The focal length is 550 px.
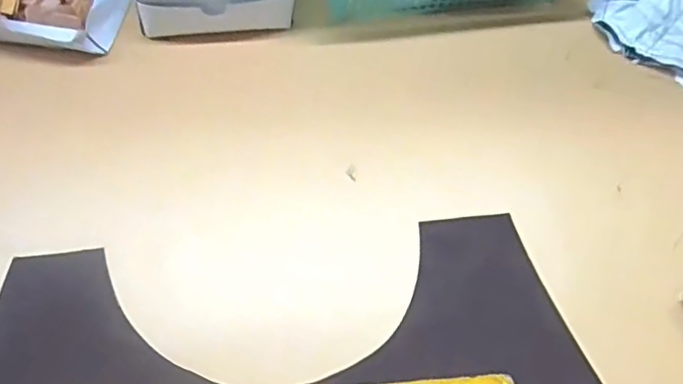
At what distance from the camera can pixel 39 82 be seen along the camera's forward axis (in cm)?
41.3

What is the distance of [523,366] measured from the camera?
341 mm

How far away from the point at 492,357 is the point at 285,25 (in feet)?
0.99

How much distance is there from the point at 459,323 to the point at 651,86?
263mm

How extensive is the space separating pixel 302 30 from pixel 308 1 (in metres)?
0.03

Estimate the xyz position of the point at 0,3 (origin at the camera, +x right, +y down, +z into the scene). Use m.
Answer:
(-0.272, -0.151, 0.401)

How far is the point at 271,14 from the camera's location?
450 mm

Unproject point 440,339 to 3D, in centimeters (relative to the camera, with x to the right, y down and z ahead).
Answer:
(5.7, 8.9, 34.8)

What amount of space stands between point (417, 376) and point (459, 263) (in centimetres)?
8.1

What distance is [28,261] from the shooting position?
338mm

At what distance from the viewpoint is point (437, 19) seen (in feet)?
1.68

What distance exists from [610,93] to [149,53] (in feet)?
1.22

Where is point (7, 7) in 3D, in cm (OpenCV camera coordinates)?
(-26.7, -14.8, 40.3)

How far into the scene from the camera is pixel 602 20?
50.5 centimetres

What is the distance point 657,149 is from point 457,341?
0.733ft

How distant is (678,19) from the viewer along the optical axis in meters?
0.51

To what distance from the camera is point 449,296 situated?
1.192 ft

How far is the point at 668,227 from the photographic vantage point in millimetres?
414

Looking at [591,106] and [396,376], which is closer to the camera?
[396,376]

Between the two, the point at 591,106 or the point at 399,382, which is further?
the point at 591,106
